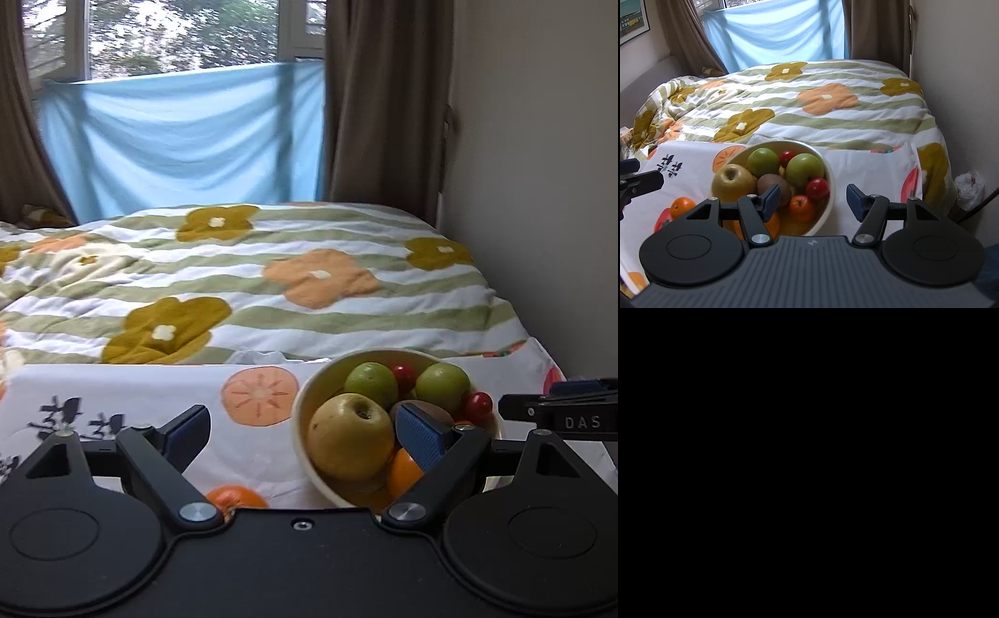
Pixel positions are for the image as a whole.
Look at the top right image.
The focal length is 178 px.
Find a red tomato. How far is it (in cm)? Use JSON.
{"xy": [818, 188], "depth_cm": 22.5}
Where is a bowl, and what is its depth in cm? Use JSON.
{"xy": [828, 175], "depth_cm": 25.1}
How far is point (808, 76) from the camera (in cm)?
100.7
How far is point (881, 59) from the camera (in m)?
1.193
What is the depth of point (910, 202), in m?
0.082
